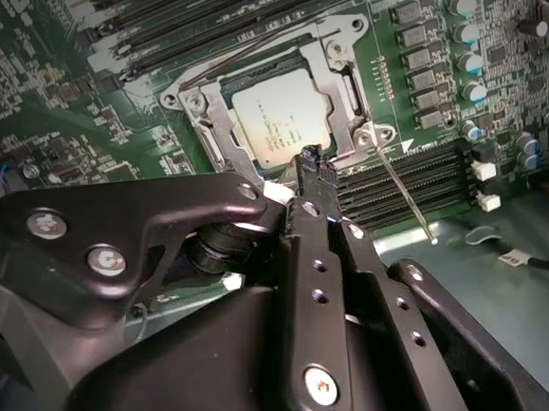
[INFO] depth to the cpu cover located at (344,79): 0.192 m
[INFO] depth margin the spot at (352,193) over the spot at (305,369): 0.166 m
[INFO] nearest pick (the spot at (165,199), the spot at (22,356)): the spot at (22,356)
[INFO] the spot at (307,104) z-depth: 0.198 m
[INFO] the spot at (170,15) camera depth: 0.181 m
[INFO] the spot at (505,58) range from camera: 0.195 m
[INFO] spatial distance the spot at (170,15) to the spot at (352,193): 0.126 m
